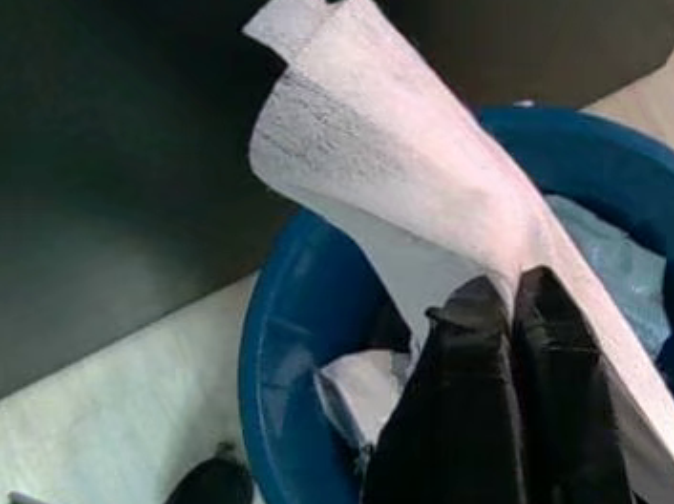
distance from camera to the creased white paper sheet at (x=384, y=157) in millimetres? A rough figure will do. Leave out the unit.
110
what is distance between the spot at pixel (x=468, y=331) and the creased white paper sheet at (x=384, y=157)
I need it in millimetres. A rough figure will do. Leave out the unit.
35
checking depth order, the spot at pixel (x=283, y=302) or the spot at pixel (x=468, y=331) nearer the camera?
spot at pixel (x=468, y=331)
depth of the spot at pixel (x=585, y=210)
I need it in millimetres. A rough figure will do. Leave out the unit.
465
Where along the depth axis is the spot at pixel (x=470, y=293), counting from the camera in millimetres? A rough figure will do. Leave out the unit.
95
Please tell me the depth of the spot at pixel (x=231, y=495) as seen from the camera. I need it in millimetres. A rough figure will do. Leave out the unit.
621
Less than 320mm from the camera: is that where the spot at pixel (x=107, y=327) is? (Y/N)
N
